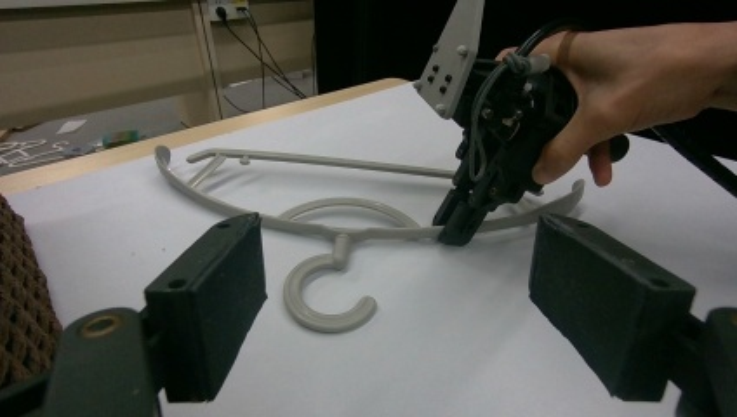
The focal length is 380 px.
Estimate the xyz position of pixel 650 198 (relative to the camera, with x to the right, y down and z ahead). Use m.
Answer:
(0.279, -0.009, 0.367)

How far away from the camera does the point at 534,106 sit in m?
0.229

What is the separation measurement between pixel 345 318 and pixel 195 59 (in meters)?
1.645

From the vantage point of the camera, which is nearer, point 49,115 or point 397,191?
point 397,191

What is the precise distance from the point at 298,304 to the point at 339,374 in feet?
0.176

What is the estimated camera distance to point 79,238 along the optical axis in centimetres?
30.0

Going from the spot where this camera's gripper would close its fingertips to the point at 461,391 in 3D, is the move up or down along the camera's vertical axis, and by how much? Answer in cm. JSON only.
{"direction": "down", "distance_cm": 9.4}

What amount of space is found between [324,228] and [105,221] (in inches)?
7.50

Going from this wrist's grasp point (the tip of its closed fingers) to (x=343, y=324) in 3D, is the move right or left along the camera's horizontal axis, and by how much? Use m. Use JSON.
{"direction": "left", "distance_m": 0.025}

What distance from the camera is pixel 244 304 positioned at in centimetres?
8.5

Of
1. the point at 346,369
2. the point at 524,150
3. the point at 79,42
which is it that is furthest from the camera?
the point at 79,42

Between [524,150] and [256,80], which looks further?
[256,80]

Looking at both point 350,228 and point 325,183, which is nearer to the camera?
point 350,228

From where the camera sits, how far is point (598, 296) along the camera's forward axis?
0.251 feet

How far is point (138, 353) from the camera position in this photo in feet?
0.180

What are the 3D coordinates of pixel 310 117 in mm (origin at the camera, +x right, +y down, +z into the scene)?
(-79, -126, 523)

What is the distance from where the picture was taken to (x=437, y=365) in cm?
21.7

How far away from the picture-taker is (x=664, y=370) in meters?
0.069

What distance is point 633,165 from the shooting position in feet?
1.377

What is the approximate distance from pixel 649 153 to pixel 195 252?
1.734 feet

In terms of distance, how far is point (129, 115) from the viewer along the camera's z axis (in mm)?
2209

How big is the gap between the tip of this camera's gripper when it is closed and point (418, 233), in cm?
19.0

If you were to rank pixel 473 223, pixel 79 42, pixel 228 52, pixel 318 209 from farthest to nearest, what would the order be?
pixel 228 52
pixel 79 42
pixel 318 209
pixel 473 223

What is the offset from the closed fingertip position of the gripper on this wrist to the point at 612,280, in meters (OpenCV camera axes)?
(0.037, 0.008, -0.040)

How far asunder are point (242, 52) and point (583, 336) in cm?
182.5

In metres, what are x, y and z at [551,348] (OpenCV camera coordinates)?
(0.113, 0.086, 0.229)

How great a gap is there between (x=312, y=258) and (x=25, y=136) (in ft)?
8.108
